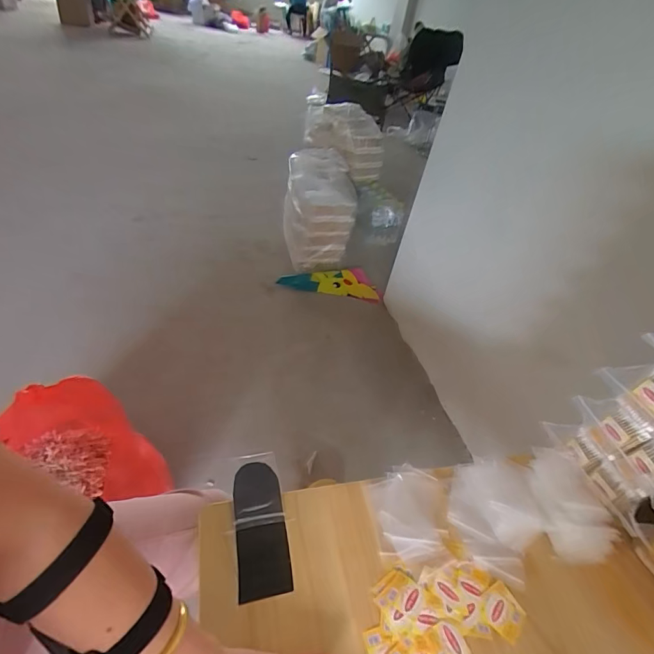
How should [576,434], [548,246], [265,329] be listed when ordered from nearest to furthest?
[576,434] → [548,246] → [265,329]

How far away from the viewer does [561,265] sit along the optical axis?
1245 millimetres

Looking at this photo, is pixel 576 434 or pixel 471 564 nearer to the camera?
pixel 471 564

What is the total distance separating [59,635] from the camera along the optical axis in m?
0.30

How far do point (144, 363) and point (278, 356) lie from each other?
461 millimetres

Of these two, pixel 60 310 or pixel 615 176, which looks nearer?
pixel 615 176

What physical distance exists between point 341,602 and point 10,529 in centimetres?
35.8

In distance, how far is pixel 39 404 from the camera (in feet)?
2.56

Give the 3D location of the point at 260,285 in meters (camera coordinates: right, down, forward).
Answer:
(-0.292, -0.180, 1.738)

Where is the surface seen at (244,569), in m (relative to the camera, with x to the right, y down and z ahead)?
(-0.099, 0.291, 0.480)

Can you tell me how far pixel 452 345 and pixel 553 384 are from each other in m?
0.35

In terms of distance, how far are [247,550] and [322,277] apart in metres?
1.36

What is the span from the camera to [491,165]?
3.978 ft

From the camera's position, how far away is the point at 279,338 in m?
1.51

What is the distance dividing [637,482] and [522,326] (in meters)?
0.86

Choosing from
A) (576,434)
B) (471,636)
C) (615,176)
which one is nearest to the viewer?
(471,636)

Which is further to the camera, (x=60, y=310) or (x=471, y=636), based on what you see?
(x=60, y=310)

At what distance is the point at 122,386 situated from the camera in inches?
51.84

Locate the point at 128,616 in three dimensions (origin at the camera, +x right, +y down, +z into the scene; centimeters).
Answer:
(-15.4, 22.5, 30.9)

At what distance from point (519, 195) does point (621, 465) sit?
2.944ft

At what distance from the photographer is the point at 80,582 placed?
0.30 m

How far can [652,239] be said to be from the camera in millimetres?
1117

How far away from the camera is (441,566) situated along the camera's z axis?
503mm
